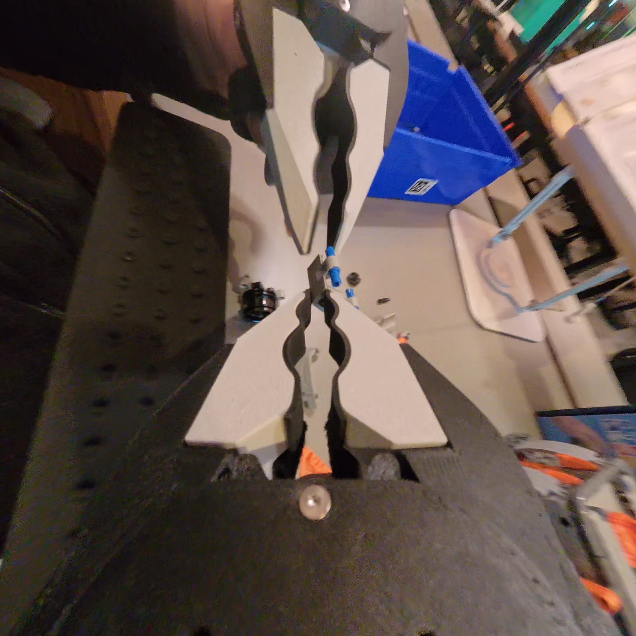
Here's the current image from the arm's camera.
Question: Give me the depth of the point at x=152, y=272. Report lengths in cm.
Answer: 20.3

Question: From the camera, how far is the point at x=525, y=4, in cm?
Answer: 204.3

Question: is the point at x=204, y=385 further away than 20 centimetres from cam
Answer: no

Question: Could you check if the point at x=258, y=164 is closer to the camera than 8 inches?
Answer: no

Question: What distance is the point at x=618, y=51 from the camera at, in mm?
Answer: 341

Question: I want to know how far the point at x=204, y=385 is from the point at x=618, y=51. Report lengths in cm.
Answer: 61.1

